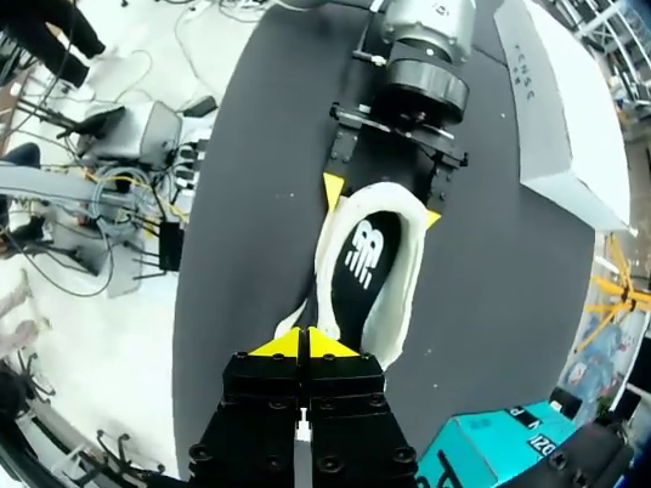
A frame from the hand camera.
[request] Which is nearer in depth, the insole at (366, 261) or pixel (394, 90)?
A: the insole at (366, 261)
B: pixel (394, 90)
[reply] B
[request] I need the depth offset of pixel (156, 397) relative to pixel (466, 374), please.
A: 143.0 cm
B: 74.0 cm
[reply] B
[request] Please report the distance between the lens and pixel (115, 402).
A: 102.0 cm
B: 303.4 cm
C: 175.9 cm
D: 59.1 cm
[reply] A
